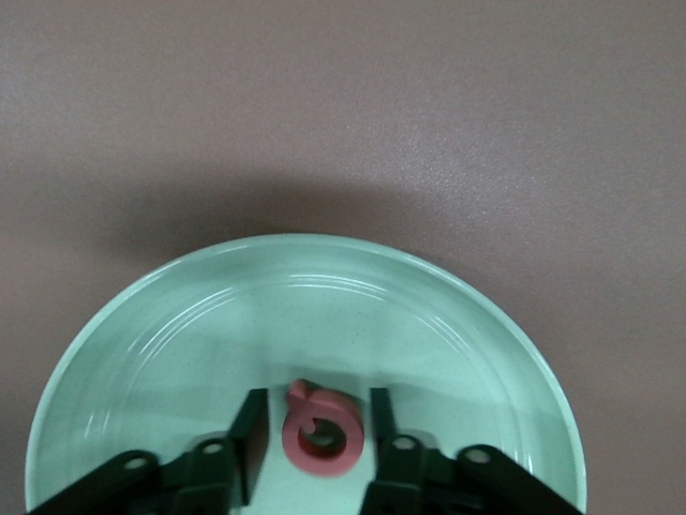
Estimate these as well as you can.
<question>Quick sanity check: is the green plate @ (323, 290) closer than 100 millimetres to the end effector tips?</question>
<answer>Yes.</answer>
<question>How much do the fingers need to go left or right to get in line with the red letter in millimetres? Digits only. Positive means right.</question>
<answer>-8</answer>
